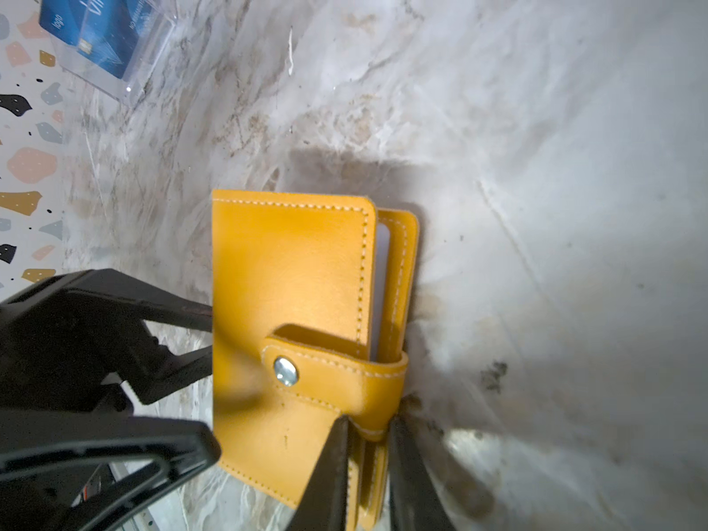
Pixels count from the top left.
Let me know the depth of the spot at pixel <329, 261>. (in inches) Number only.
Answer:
3.5
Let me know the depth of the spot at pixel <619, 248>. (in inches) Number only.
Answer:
2.4
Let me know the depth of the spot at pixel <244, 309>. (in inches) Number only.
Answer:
4.2
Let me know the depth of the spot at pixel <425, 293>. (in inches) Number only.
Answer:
3.6
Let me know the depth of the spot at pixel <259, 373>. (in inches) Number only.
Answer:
4.2
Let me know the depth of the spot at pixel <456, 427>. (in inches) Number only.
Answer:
3.4
